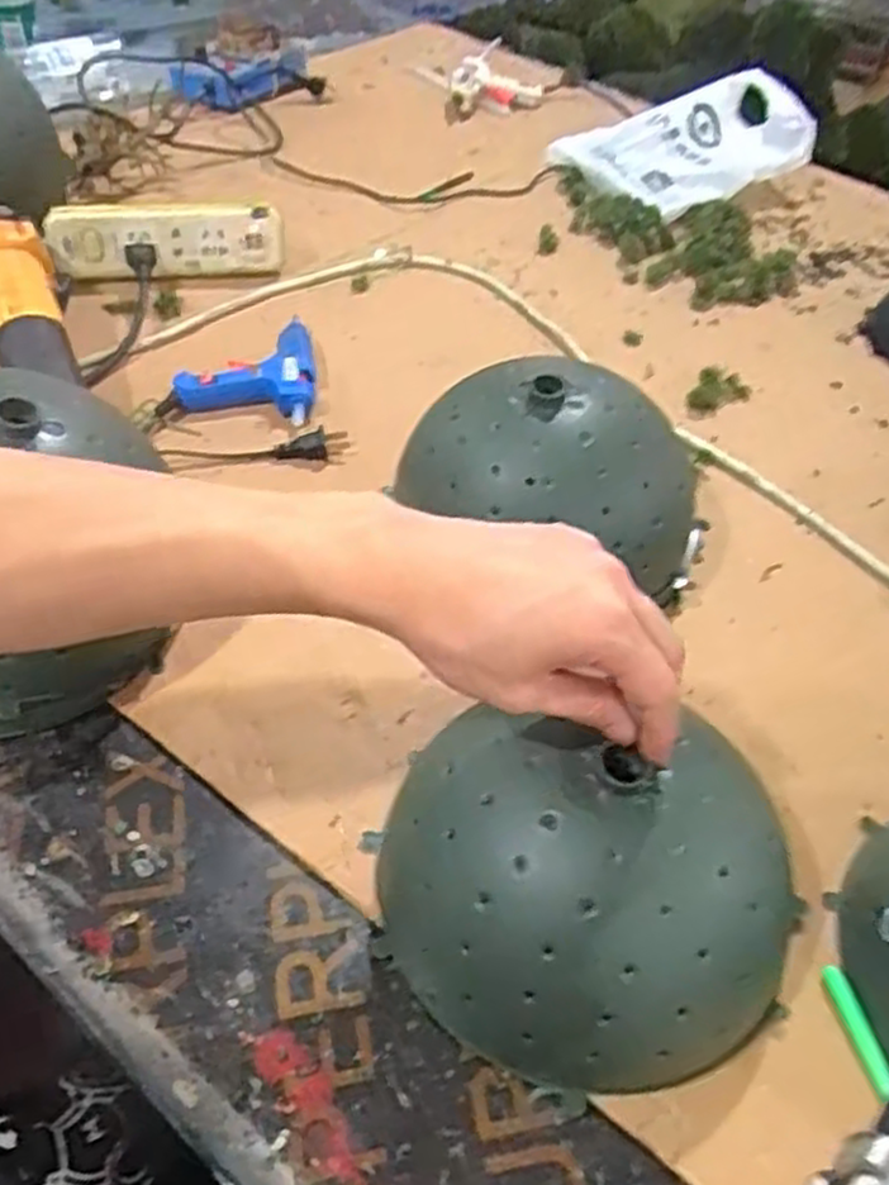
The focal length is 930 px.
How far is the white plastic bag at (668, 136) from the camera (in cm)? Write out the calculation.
Opposite edges: (592, 184), (805, 104)
Actual size ≈ 25.7 cm
Apparent size = √((805 - 592)² + (184 - 104)²) = 228 px
Depth = focal length · actual size / apparent size = 930 · 25.7 / 228 = 104.8 cm
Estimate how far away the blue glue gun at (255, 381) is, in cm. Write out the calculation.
Opposite edges: (169, 398), (310, 333)
Actual size ≈ 12.5 cm
Apparent size = √((310 - 169)² + (398 - 333)²) = 155 px
Depth = focal length · actual size / apparent size = 930 · 12.5 / 155 = 75.0 cm
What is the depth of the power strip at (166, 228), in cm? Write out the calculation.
Opposite edges: (45, 243), (283, 240)
Actual size ≈ 21.2 cm
Apparent size = √((283 - 45)² + (243 - 240)²) = 238 px
Depth = focal length · actual size / apparent size = 930 · 21.2 / 238 = 82.8 cm
